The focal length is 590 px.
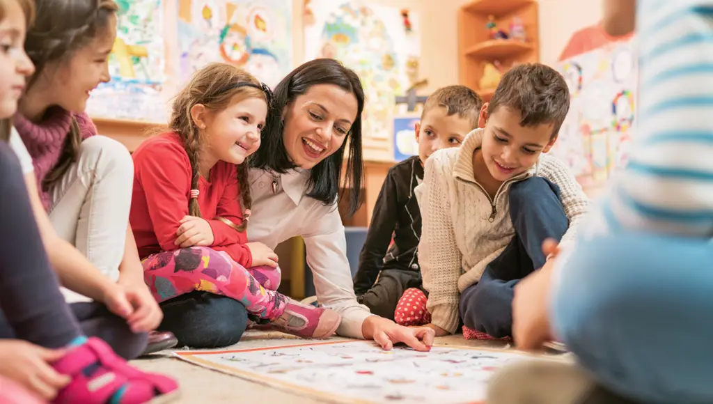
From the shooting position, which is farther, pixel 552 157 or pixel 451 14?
pixel 451 14

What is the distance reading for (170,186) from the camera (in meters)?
1.01

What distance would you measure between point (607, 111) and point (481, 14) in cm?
100

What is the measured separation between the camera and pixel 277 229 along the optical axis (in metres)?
1.30

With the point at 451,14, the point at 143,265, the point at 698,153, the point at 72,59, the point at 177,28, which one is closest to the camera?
the point at 698,153

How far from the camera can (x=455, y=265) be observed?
1.25 metres

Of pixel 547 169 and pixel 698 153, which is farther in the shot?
pixel 547 169

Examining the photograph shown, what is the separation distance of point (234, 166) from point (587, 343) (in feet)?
3.14

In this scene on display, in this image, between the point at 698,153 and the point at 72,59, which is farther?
the point at 72,59

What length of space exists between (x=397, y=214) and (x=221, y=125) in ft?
2.38

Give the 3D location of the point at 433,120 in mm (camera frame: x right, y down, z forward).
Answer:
(224, -236, 1704)

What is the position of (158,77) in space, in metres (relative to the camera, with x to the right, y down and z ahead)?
(-0.82, -0.51, 2.42)

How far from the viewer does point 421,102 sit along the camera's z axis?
113 inches

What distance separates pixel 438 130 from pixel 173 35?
136 centimetres

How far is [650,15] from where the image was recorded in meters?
0.38

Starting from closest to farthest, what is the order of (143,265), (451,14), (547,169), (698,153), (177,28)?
(698,153)
(143,265)
(547,169)
(177,28)
(451,14)

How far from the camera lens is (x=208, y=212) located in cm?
114

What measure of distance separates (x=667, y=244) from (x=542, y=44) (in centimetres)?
292

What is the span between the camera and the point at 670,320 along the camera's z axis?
0.33m

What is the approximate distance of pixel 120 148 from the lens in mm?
824

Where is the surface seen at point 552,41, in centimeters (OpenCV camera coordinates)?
(99, -81, 296)

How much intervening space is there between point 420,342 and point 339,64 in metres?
0.65

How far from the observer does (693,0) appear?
0.36 metres
